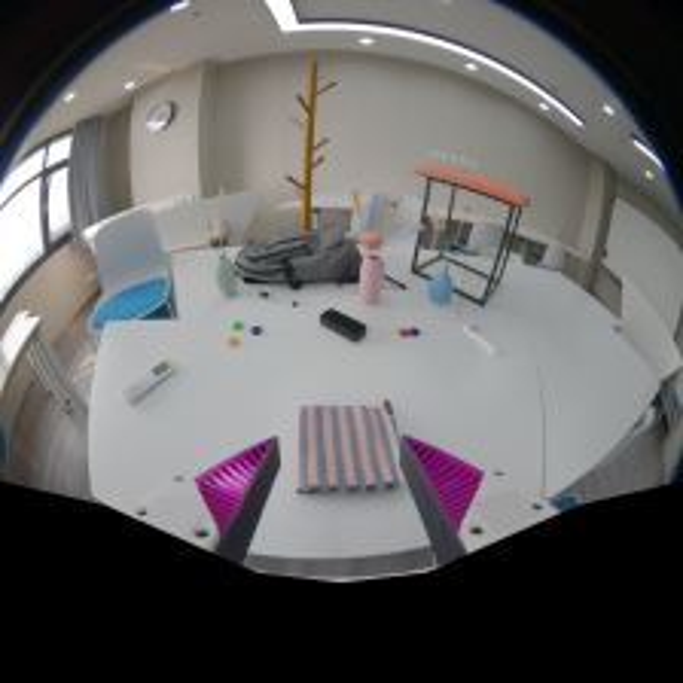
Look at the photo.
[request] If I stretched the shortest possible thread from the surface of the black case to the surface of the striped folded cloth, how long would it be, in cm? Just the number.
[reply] 21.5
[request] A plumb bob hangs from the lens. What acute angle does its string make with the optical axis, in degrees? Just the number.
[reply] 51
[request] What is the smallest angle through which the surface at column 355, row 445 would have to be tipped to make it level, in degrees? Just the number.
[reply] 3
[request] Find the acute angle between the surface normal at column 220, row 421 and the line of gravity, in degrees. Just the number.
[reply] 0
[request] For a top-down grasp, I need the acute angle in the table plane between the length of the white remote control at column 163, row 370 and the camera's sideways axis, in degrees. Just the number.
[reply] 57
